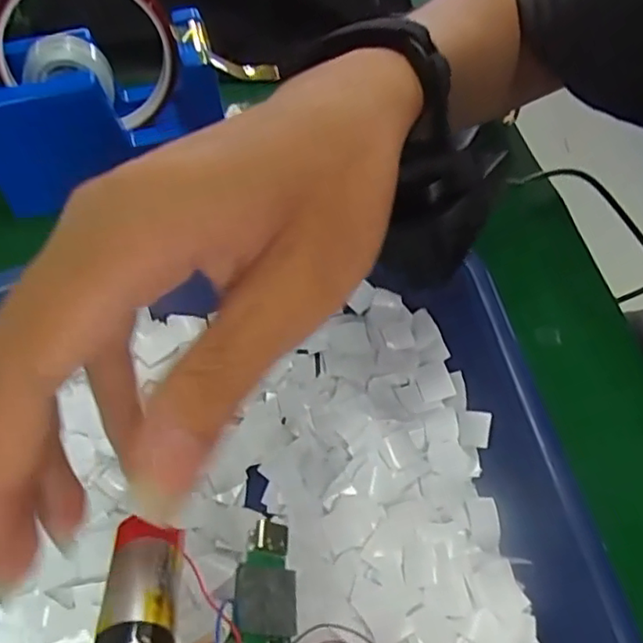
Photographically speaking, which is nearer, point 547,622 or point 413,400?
point 547,622

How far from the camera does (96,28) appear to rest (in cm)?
38.5

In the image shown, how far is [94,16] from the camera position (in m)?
0.370

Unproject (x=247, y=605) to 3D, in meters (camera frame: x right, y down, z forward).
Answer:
(-0.017, 0.064, 0.130)

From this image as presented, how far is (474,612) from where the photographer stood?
22.4 centimetres

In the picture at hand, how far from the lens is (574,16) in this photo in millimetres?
281

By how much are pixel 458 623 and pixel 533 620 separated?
0.028m

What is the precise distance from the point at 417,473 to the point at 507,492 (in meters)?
0.037

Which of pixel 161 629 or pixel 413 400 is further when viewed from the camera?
pixel 413 400

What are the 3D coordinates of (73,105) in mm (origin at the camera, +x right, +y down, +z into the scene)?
(-124, -108, 290)

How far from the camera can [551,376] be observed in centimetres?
30.5

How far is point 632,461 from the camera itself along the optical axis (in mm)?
293

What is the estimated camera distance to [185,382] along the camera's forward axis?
124 mm

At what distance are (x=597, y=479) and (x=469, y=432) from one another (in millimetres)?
83

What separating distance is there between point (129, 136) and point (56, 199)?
58mm

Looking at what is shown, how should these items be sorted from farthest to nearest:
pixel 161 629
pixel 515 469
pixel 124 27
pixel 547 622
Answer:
pixel 124 27
pixel 515 469
pixel 547 622
pixel 161 629

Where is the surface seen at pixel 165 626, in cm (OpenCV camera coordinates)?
(-3.0, 5.9, 11.0)

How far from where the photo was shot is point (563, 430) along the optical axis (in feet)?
0.990

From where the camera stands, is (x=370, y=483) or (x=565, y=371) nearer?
(x=370, y=483)

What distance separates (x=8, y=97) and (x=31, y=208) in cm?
7.3

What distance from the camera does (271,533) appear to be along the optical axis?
13.9 centimetres

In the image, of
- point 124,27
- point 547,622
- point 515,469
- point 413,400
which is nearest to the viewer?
point 547,622

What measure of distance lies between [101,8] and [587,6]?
0.900 feet
